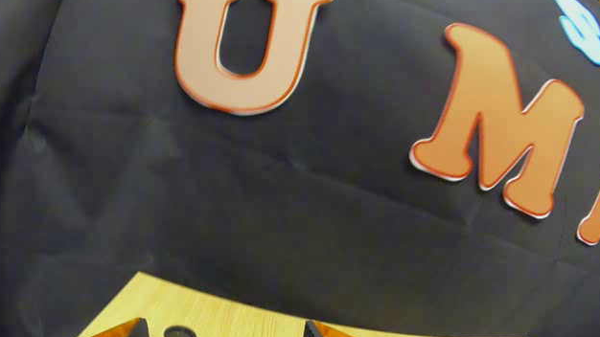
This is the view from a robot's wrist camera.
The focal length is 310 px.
Question: 0.2 metres: is pixel <459, 114> farther than that from the camera? True or false?
Answer: true

Question: Calculate the distance from pixel <357, 289> to pixel <103, 117>. Round it. Answer in a sentence.
Answer: I'd say 0.65 metres.

Question: How far are pixel <491, 170> and pixel <343, 103> from each other? Round it. Tell me briefly.
Answer: Approximately 0.29 metres.

Question: For this image, determine the depth of pixel <173, 217>. Round it. Answer in a sentence.
Answer: The camera is 0.60 metres from pixel <173, 217>.

Question: What's the length of the vector from pixel <173, 217> to pixel <268, 224>? Round it. Tell me briefly.
Answer: Somewhere around 0.21 metres.

Question: distance camera pixel <343, 103>
Round it. Answer in a sentence.
Answer: It's about 0.49 metres away.

Question: closer one? pixel <357, 289> / pixel <491, 170>
Answer in a sentence.
Answer: Pixel <491, 170> is the nearer one.

